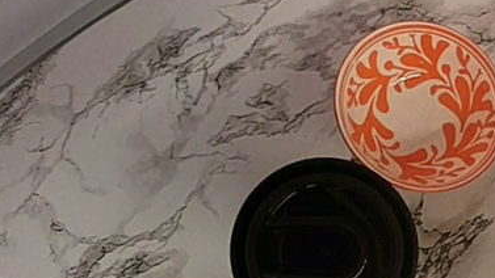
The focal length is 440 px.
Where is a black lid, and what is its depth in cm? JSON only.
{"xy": [324, 235], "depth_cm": 19.5}
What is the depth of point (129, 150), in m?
0.34
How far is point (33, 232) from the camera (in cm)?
33.4
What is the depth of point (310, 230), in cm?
19.5
